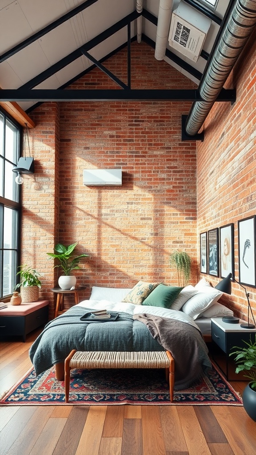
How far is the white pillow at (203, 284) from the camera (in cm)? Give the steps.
Edges: (195, 288), (205, 278)
True size ≈ 21.1 cm
Size in the image = √((205 - 195)² + (288 - 278)²) = 14 px
Focal length ≈ 350 px
Depth = focal length · true size / size in the image = 350 · 21.1 / 14 = 527.5 cm
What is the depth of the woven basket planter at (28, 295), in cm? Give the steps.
Edges: (20, 294), (39, 294)
True size ≈ 29.2 cm
Size in the image = 39 - 20 = 19 px
Depth = focal length · true size / size in the image = 350 · 29.2 / 19 = 537.9 cm
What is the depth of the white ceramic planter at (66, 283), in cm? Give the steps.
Edges: (58, 282), (76, 282)
True size ≈ 29.4 cm
Size in the image = 76 - 58 = 18 px
Depth = focal length · true size / size in the image = 350 · 29.4 / 18 = 571.7 cm
